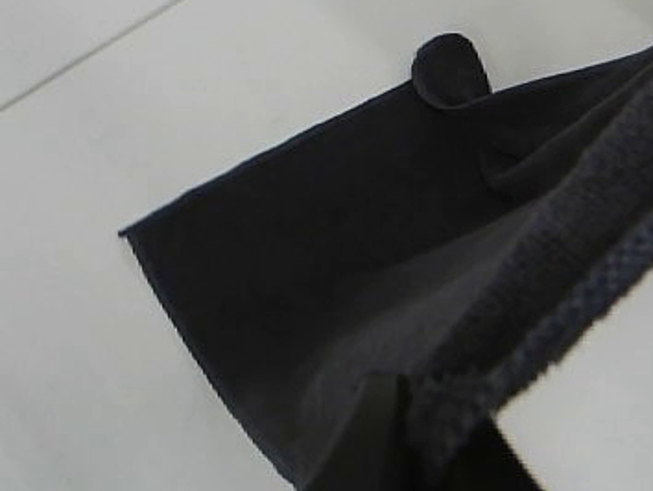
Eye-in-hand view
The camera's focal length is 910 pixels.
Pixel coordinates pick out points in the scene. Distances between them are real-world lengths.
Find the distance between the spot at (235, 54) and the spot at (39, 414). Roughly is fine. 267 mm
Distance of the spot at (107, 104) from camera < 1000 mm? Answer yes or no. yes
Need depth of the spot at (39, 414) from the camera. Roughly is fine. 553 mm
How far is the spot at (26, 137) from where the picture was taken? Roughly is fine. 624 mm
Tell me the distance from the viewpoint to the spot at (235, 54). Roughly is fine. 642 mm
